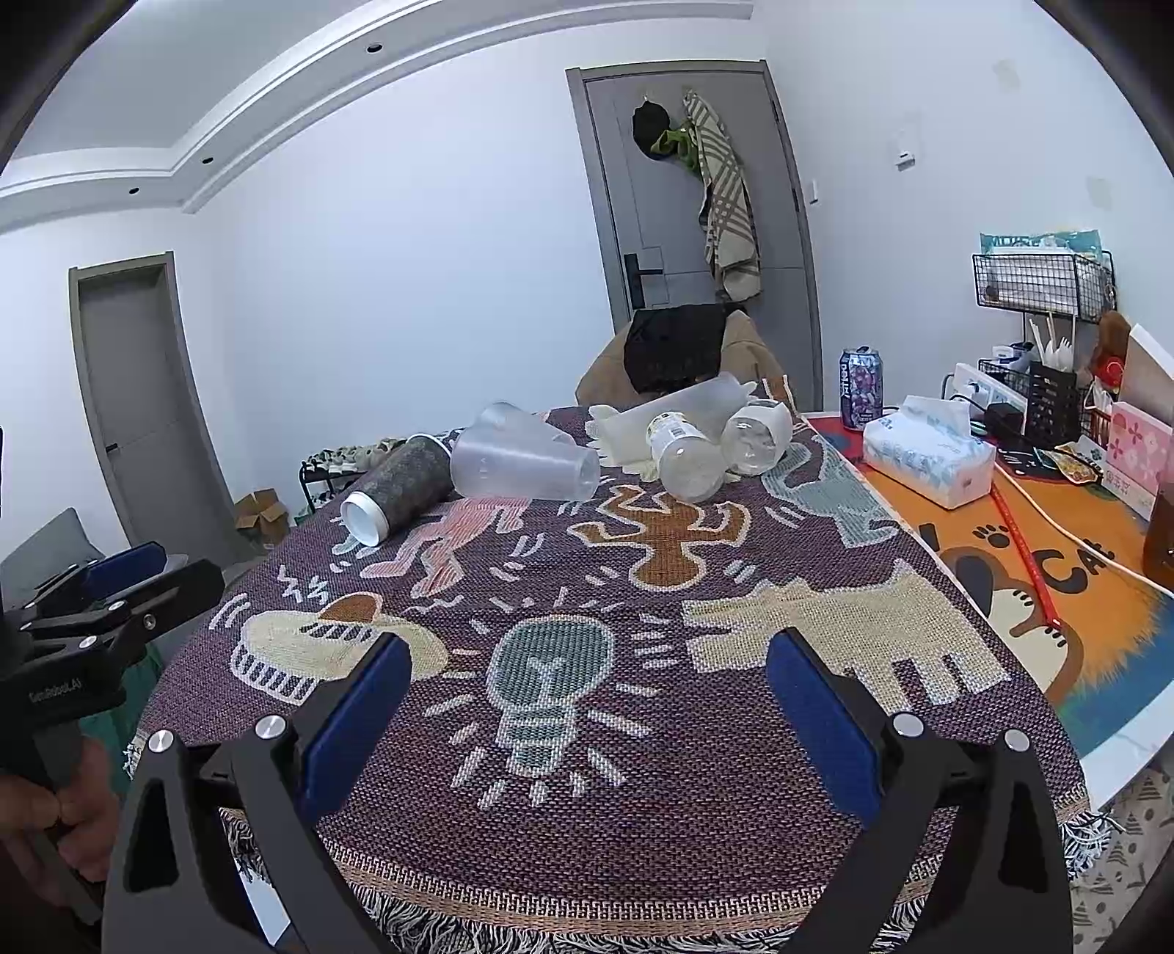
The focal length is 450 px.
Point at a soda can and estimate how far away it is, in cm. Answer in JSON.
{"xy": [862, 395], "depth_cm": 51.8}
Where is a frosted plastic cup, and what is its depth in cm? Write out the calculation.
Position in the image: (495, 461)
Edges: (524, 497), (526, 429)
Span in pixels = sqrt((526 - 524)^2 + (497 - 429)^2) = 68 px
Actual span ≈ 7.8 cm
Distance = focal length * actual span / span in pixels = 450 * 7.8 / 68 = 51.6 cm
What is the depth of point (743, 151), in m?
1.366
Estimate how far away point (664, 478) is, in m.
0.429
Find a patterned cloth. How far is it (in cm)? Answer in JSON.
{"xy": [588, 770], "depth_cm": 19.3}
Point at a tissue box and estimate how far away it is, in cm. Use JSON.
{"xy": [923, 445], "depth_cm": 35.4}
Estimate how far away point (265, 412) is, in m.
2.059
